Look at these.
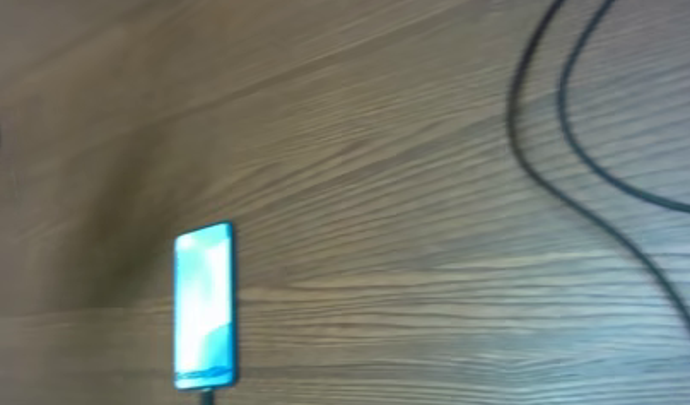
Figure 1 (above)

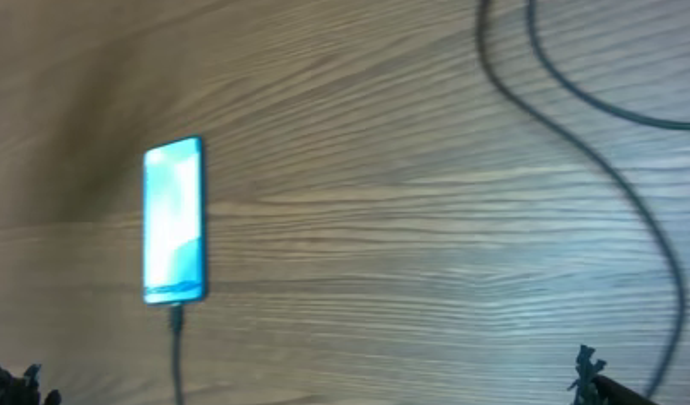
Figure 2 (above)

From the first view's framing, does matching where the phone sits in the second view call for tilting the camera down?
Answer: yes
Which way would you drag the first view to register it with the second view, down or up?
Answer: up
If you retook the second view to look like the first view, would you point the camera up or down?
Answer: up
